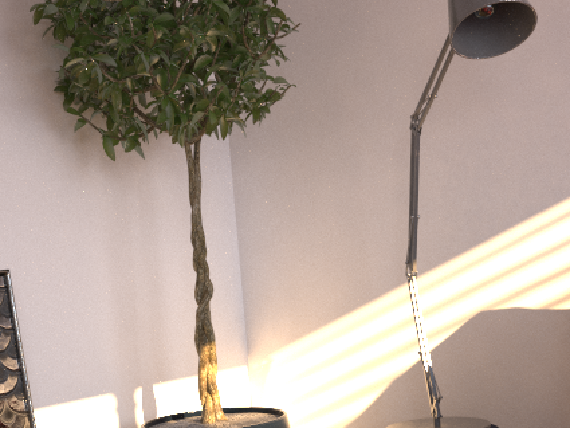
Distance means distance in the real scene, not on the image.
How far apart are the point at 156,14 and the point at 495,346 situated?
132 cm

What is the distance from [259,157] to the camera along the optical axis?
153 inches

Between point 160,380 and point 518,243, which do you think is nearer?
point 518,243

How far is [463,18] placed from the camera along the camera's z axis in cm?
258

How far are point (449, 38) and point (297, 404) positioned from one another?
1.60 meters

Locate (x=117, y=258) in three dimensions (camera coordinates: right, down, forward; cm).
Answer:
(-50, 13, 355)

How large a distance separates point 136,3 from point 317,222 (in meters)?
1.03

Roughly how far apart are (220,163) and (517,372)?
1.22 metres

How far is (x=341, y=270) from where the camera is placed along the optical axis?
3.69 m

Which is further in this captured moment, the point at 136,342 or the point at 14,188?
the point at 136,342

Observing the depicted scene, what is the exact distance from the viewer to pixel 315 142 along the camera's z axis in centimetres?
374

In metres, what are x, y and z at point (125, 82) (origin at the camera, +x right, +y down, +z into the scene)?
(-0.42, -0.35, 3.14)

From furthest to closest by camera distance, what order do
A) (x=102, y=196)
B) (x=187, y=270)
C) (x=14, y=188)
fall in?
1. (x=187, y=270)
2. (x=102, y=196)
3. (x=14, y=188)

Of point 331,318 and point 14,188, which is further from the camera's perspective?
point 331,318

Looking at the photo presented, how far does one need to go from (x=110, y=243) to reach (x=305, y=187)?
65cm

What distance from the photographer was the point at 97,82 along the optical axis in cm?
314

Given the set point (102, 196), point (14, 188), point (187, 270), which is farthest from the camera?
point (187, 270)

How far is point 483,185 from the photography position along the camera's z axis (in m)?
3.36

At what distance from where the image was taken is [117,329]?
11.6 feet

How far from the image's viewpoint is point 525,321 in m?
3.29

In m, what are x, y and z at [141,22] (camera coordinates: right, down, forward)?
(-0.38, -0.51, 3.15)

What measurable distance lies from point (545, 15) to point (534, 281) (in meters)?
0.71

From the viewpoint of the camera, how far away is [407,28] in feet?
11.5
